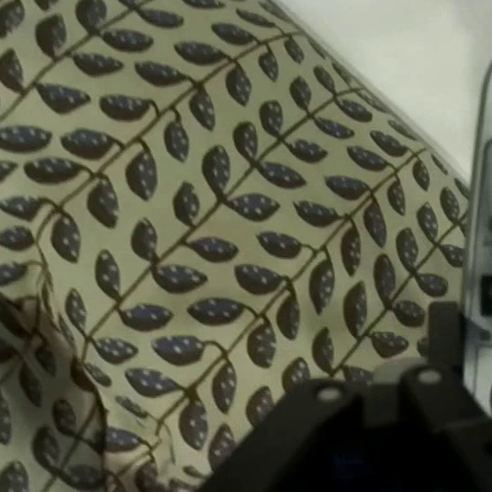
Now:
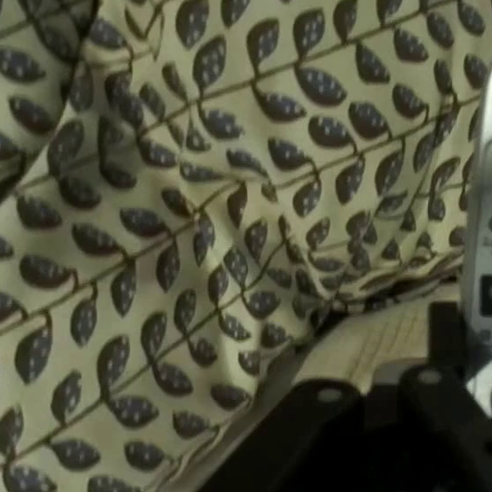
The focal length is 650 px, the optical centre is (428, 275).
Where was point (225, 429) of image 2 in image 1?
out of view
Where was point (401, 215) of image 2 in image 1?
hidden
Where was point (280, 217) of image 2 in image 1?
out of view
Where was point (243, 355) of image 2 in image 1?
out of view
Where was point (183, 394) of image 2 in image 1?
out of view
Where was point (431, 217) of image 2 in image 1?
hidden
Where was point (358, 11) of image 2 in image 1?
[336, 342]
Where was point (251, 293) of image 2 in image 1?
out of view
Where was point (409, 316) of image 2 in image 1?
out of view
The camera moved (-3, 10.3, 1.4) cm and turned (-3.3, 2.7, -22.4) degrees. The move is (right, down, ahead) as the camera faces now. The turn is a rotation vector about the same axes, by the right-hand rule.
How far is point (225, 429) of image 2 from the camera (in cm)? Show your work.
Same point in image 1: out of view, so can't triangulate
Depth by eye ≈ 30.1 cm
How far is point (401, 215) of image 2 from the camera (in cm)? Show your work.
Same point in image 1: hidden, so can't triangulate
Depth by eye ≈ 31.2 cm
